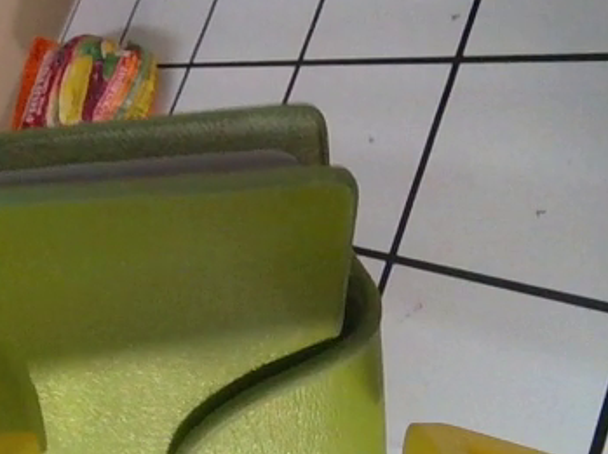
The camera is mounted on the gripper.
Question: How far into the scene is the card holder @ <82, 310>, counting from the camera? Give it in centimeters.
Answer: roughly 8.7 centimeters

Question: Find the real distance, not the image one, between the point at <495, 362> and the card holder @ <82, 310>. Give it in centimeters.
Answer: roughly 21.9 centimeters

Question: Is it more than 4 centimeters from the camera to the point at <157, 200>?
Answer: yes

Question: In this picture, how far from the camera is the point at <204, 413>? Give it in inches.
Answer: roughly 3.8 inches

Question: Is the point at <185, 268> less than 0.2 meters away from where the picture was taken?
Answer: yes

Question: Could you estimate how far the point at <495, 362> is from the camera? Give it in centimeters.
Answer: roughly 27.7 centimeters

